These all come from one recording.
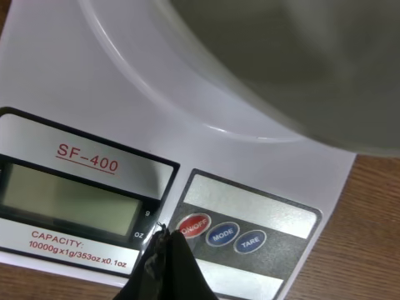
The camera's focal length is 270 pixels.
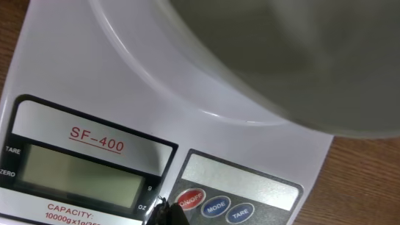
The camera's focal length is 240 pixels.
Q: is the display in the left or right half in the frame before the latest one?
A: left
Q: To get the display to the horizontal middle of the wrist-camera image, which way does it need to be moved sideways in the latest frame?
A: right
